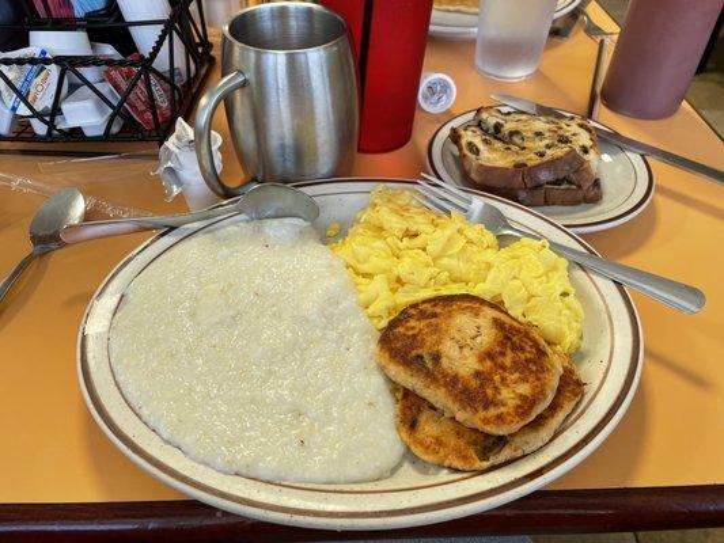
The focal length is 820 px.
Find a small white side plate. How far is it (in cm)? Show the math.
Position in the image: (580, 219)
Opposite edges: (428, 151), (648, 200)
Apparent size = sqrt((648 - 428)^2 + (200 - 151)^2) = 225 px
Actual size ≈ 15.9 cm
Distance = focal length * actual size / apparent size = 820 * 15.9 / 225 = 57.9 cm
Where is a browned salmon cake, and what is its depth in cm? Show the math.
Position in the image: (470, 361)
Opposite edges: (385, 329), (553, 394)
Apparent size = sqrt((553 - 385)^2 + (394 - 329)^2) = 180 px
Actual size ≈ 9.3 cm
Distance = focal length * actual size / apparent size = 820 * 9.3 / 180 = 42.4 cm
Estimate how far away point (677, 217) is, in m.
0.577
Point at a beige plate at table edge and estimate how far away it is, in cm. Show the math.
Position in the image: (408, 479)
Opposite edges: (94, 414), (632, 394)
Apparent size = sqrt((632 - 94)^2 + (414 - 394)^2) = 538 px
Actual size ≈ 25.8 cm
Distance = focal length * actual size / apparent size = 820 * 25.8 / 538 = 39.3 cm
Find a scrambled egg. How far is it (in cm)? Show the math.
Position in the image: (455, 265)
Opposite edges: (347, 235), (580, 306)
Apparent size = sqrt((580 - 347)^2 + (306 - 235)^2) = 244 px
Actual size ≈ 14.7 cm
Distance = focal length * actual size / apparent size = 820 * 14.7 / 244 = 49.4 cm
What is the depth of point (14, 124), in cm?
62.1
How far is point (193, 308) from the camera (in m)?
0.458
